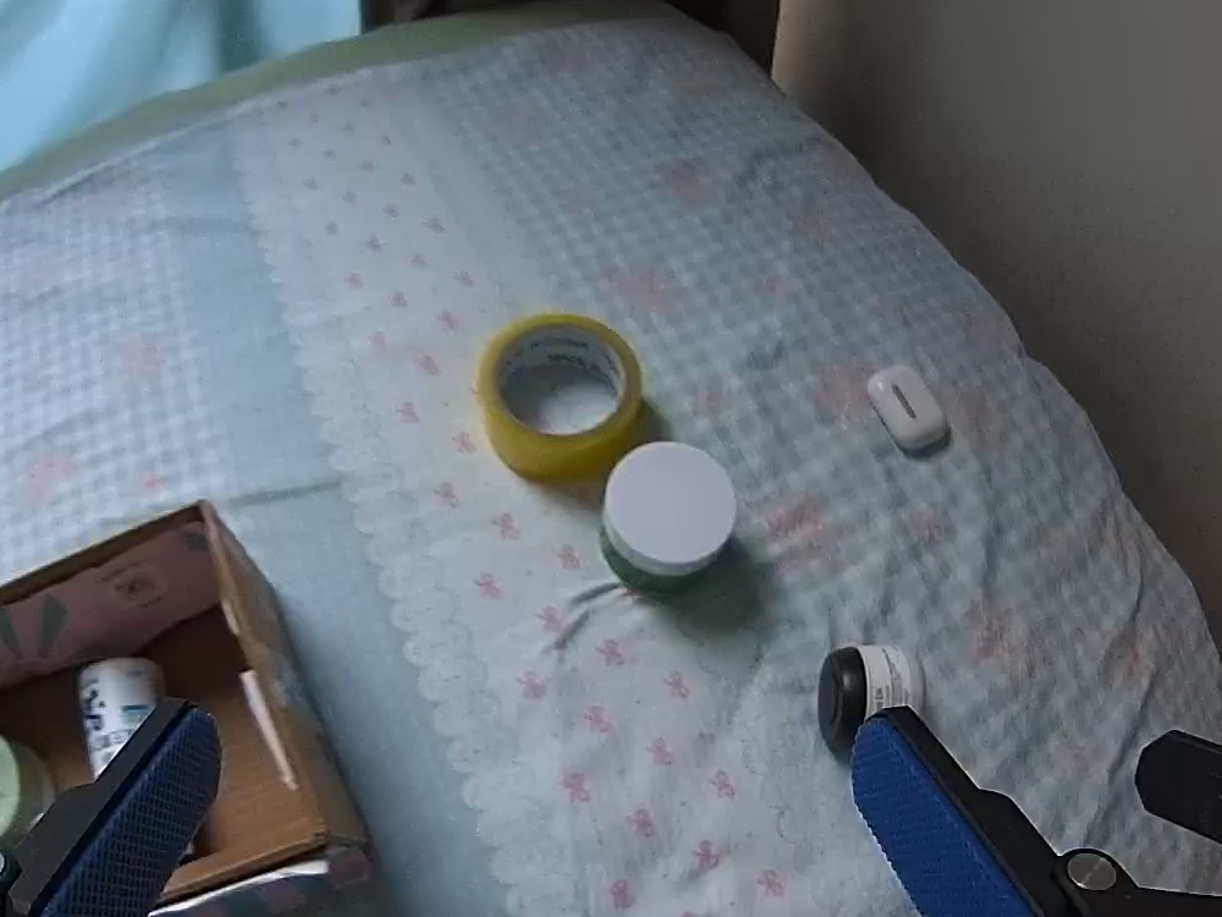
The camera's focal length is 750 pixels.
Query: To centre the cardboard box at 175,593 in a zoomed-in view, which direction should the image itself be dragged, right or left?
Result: right
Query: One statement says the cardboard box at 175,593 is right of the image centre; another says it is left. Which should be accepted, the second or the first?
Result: the second
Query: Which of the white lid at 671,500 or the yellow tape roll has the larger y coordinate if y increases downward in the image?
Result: the white lid
